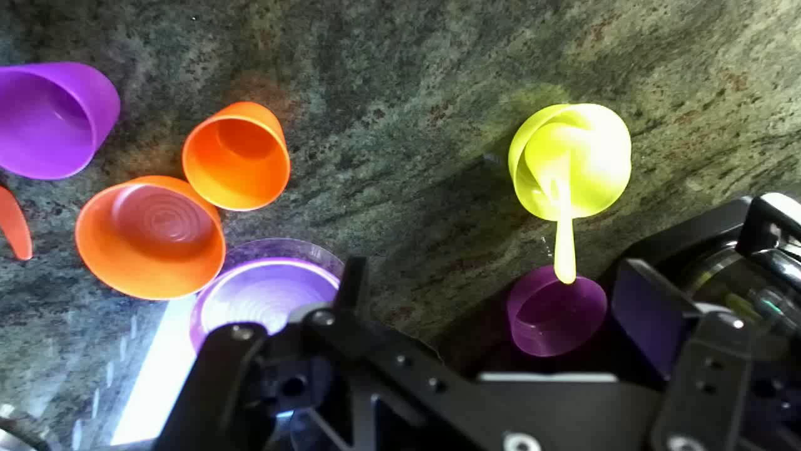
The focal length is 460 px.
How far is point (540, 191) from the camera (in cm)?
45.3
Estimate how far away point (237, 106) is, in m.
0.38
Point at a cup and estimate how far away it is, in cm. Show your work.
Position in the image: (48, 141)
Opposite edges: (60, 62), (60, 178)
Span in pixels = 178 − 62 = 116 px
True span ≈ 8.7 cm
Depth = focal length × true span / span in pixels = 460 × 8.7 / 116 = 34.5 cm
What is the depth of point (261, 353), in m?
0.10
